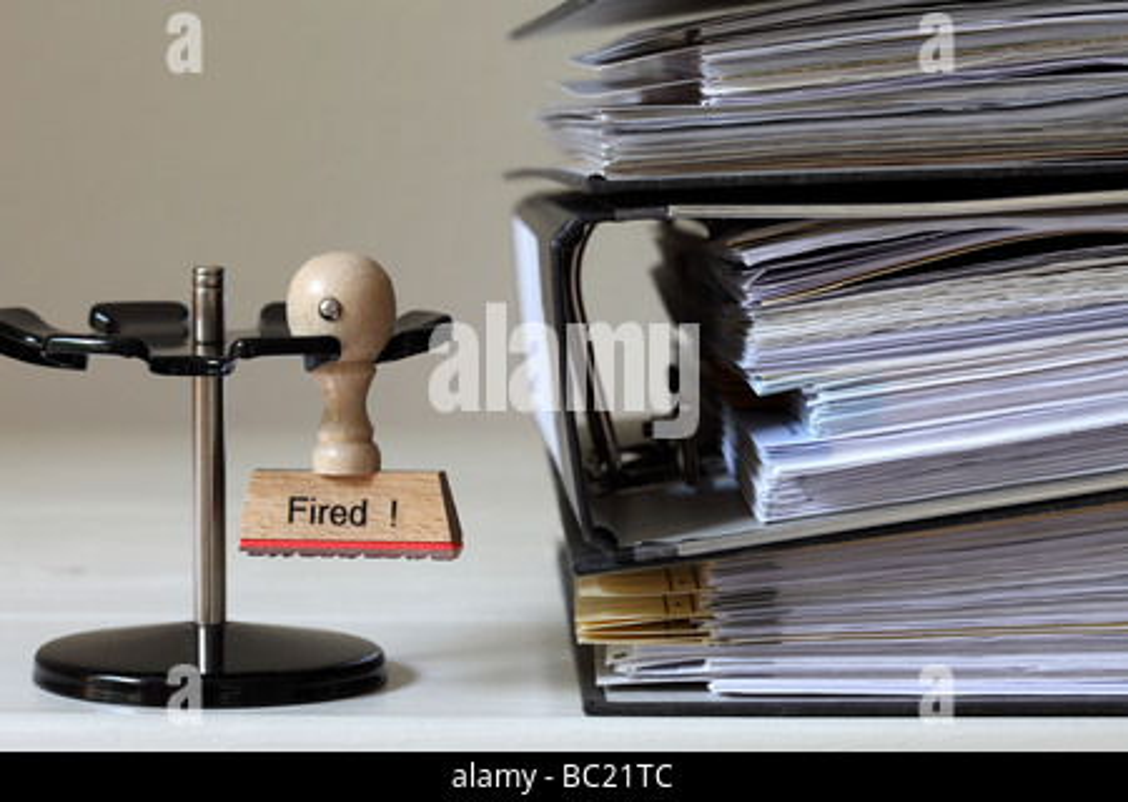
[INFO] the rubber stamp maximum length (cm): 7.2
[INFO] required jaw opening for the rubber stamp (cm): 4.5
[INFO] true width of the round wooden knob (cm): 2.2
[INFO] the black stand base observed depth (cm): 66.7
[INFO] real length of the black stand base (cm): 8.4
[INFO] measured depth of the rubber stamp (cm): 66.3
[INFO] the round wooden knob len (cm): 5.3
